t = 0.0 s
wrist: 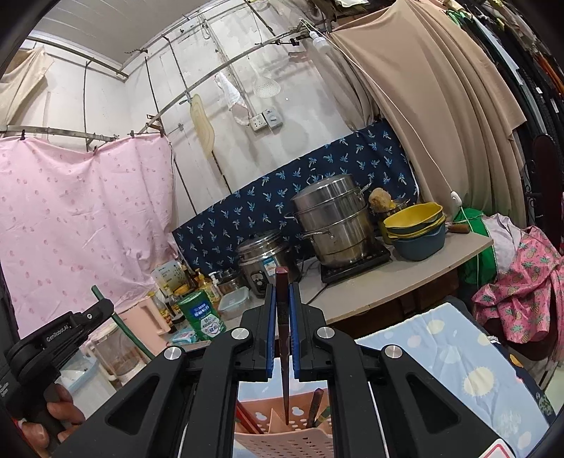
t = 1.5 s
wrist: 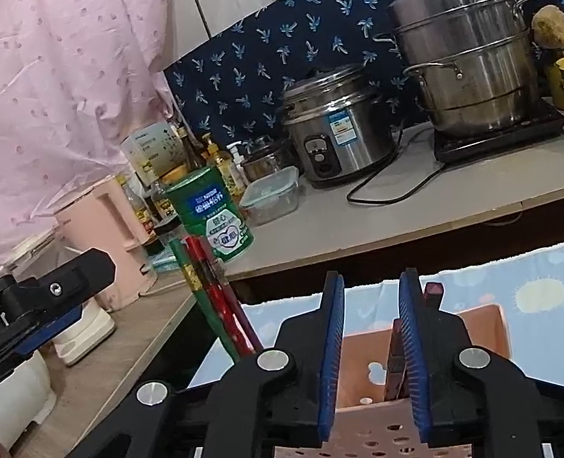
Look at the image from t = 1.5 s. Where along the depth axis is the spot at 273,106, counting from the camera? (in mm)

~1236 mm

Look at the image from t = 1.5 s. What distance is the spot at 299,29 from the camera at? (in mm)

~1066 mm

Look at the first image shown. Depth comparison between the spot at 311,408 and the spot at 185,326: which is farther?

the spot at 185,326

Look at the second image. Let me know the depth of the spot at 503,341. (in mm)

~214 mm

